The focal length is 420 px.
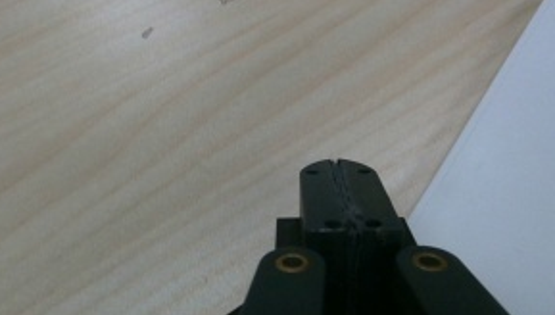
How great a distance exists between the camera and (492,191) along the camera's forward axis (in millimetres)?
116

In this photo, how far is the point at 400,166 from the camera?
121 millimetres

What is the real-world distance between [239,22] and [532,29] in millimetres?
104

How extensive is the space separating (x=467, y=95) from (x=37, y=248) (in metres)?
0.136

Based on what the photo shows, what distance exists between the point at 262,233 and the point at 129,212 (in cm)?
3.9

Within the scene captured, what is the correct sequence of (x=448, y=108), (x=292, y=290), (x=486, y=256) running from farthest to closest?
(x=448, y=108)
(x=486, y=256)
(x=292, y=290)

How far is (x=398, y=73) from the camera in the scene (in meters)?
0.137

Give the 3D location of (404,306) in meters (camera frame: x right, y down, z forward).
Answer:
(0.020, 0.024, 0.065)

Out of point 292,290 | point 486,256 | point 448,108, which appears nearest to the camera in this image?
point 292,290

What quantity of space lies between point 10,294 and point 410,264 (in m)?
0.104

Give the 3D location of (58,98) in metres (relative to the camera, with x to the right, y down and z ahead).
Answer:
(-0.072, -0.019, 0.141)

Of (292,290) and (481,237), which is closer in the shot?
(292,290)

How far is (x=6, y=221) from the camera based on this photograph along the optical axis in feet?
0.401

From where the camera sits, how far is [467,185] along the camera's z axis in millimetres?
117

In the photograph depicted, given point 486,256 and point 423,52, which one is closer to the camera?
point 486,256

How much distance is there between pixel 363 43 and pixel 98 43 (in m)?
0.093

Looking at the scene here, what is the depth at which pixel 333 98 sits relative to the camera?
0.439ft

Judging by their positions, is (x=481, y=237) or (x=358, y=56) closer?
(x=481, y=237)

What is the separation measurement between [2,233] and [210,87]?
73mm

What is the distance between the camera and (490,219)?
0.367ft

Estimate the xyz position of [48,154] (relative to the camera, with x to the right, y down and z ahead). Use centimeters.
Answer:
(-7.0, -0.1, 13.2)

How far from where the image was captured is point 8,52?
6.00 inches

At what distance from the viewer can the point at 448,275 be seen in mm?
64
